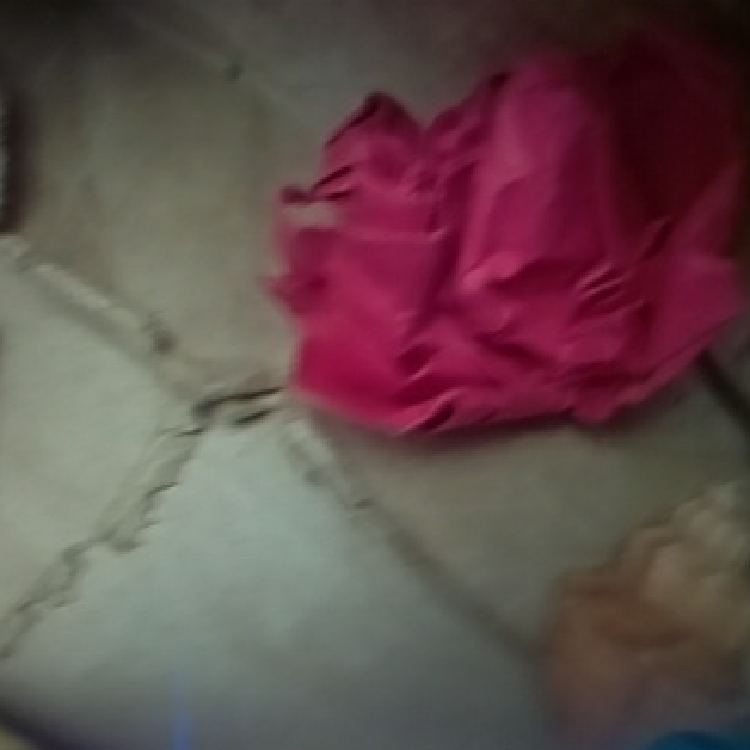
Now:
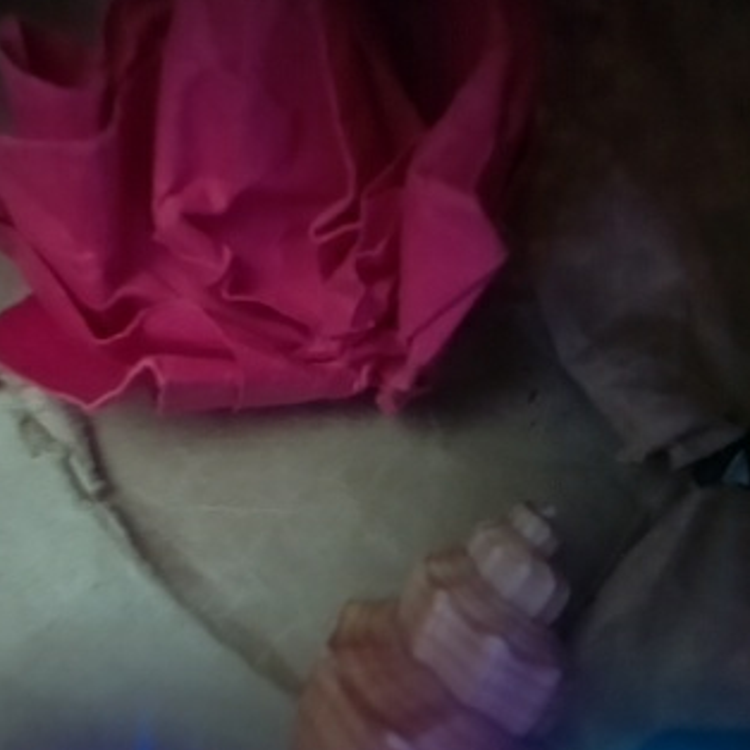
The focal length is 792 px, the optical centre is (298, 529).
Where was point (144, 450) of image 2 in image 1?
[382, 464]
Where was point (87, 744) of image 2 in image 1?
[351, 708]
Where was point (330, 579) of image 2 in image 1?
[540, 559]
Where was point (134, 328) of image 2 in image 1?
[429, 368]
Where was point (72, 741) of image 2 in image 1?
[339, 707]
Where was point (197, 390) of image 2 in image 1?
[463, 409]
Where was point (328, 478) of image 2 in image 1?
[531, 477]
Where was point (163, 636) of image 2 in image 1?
[407, 615]
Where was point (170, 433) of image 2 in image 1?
[402, 448]
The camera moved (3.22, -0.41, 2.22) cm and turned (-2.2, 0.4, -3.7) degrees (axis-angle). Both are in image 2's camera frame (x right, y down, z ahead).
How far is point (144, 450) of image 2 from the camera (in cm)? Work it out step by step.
Same point in image 1: (382, 464)
Lens distortion: small
Without the rotation = (382, 464) rotated by (2.2, -0.4, 3.7) degrees = (382, 439)
Parallax in x = 382 − 144 = 238 px
Pixels from centre = 382 − 298 = 84 px
Depth = (focal length × move right − pixels from centre × move ahead) ÷ parallax = (792 × 3.22 − 84 × 2.22) ÷ 238 = (2550.24 − 186.48) ÷ 238 = 2363.76 ÷ 238 = 9.9 cm
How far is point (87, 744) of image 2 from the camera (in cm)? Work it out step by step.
Same point in image 1: (351, 708)
Lens distortion: small
Without the rotation = (351, 708) rotated by (2.2, -0.4, 3.7) degrees = (334, 679)
Parallax in x = 334 − 87 = 247 px
Pixels from centre = 334 − 298 = 36 px
Depth = (focal length × move right − pixels from centre × move ahead) ÷ parallax = (792 × 3.22 − 36 × 2.22) ÷ 247 = (2550.24 − 79.92) ÷ 247 = 2470.32 ÷ 247 = 10.0 cm
